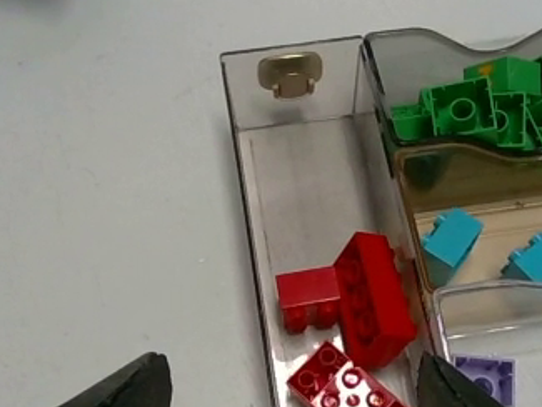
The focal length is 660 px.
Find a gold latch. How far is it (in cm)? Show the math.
Position in the image: (289, 75)
Opposite edges: (259, 75), (321, 75)
Size in pixels = 321 - 259 = 62 px
True size ~ 3.6 cm
Depth = focal length * true size / size in pixels = 660 * 3.6 / 62 = 38.3 cm
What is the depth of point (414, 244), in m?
0.31
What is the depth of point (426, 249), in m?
0.34
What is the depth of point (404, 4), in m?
0.45
